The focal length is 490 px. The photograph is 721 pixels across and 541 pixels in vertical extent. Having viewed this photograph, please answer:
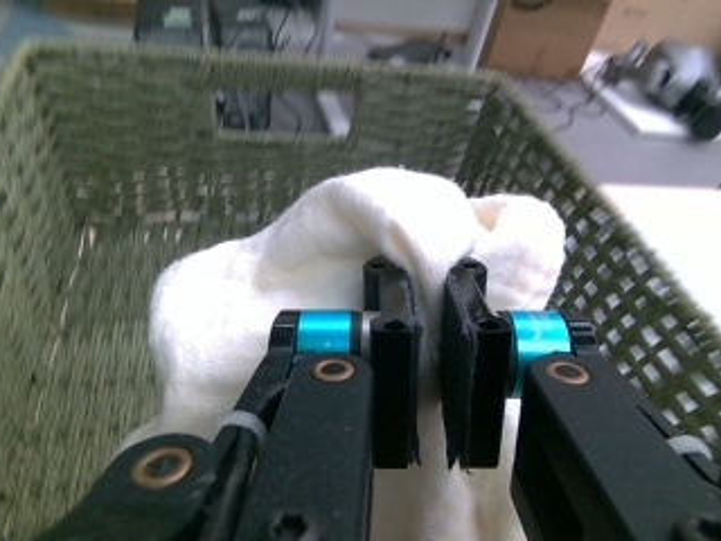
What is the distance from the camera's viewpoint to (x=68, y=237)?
28.3 cm

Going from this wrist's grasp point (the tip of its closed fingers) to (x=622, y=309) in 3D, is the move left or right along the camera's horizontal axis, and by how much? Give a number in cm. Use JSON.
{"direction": "right", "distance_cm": 10.0}

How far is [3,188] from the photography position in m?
0.19

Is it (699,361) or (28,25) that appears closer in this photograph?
(699,361)

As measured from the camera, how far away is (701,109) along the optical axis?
83.47 inches

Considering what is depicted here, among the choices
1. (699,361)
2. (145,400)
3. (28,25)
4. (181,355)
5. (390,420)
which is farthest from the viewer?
(28,25)

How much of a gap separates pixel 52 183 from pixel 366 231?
221mm

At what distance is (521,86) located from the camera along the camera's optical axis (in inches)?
90.64

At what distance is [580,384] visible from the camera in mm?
67

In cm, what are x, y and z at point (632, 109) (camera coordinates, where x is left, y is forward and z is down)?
(-126.1, 222.8, -74.8)

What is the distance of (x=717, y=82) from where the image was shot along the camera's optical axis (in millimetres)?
2232

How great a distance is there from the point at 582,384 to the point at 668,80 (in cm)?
271.2

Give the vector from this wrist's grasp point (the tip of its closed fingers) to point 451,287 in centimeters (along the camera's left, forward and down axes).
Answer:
(-0.5, -2.0, -0.4)

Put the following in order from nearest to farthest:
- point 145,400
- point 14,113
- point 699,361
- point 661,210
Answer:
point 699,361 → point 14,113 → point 145,400 → point 661,210

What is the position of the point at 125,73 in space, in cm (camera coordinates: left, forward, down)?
(12.0, 25.2, -10.1)

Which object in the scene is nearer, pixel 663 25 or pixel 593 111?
pixel 593 111

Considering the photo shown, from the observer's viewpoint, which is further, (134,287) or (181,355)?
(134,287)

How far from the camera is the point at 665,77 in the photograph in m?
2.22

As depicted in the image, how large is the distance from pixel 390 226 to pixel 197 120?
0.703 feet

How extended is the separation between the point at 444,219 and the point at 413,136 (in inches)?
8.56

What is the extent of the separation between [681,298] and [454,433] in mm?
138

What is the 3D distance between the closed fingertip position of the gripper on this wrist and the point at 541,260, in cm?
3.3

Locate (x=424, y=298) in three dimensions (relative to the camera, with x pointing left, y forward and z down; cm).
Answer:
(-1.3, 10.1, 0.6)

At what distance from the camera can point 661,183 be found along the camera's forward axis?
1.86 meters

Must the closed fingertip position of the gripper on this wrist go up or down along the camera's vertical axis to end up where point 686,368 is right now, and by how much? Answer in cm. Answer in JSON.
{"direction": "down", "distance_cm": 2.9}

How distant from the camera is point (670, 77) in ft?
7.23

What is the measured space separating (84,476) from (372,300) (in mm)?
186
